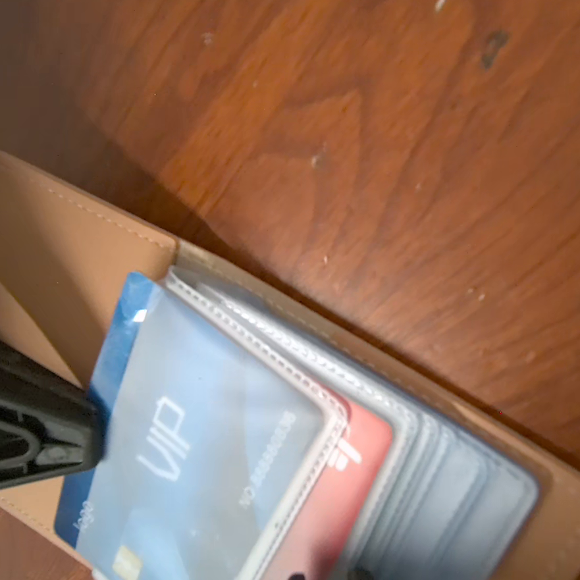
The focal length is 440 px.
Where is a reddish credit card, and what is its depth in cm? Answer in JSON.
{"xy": [309, 550], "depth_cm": 10.0}
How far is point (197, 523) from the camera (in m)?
0.112
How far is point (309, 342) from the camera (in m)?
0.093
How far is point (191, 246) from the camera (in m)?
0.105
